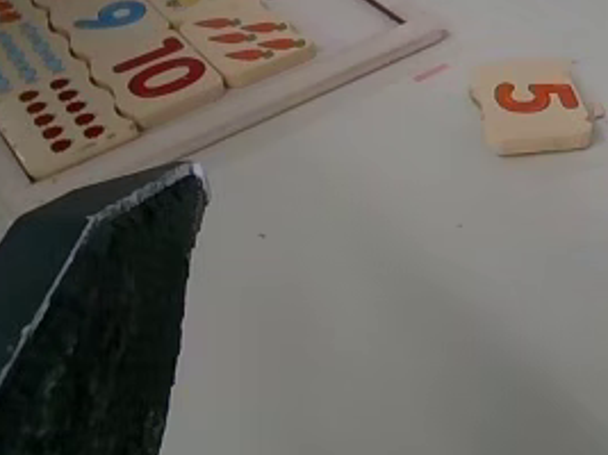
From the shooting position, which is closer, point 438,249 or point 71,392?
point 71,392

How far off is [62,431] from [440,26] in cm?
21.0

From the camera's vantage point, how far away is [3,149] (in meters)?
0.237

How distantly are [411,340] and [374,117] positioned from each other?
0.243 feet

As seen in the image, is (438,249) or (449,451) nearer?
(449,451)

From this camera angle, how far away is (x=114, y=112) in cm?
23.9

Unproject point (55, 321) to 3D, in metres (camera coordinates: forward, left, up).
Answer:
(0.070, 0.018, -0.007)

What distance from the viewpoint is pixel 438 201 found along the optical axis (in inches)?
8.22

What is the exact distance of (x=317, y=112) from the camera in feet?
0.782

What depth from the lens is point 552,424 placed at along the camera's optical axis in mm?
163

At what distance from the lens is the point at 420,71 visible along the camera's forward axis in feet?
0.809

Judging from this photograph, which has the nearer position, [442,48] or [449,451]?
[449,451]

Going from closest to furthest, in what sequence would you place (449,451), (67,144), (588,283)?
(449,451) < (588,283) < (67,144)

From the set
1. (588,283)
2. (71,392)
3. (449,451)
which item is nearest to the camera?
(71,392)

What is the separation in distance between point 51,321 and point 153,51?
199 millimetres

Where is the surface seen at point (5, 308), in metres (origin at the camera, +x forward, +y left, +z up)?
(0.069, 0.022, -0.006)

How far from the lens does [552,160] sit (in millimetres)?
214

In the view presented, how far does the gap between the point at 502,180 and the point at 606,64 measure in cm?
5.7

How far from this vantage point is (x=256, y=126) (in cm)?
23.7

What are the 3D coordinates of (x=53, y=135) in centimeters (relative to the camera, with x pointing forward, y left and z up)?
(23.7, 6.3, 2.4)

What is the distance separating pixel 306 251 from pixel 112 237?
4.86 inches

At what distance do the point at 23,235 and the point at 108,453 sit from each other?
0.063 ft

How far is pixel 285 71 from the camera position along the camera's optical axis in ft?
0.821
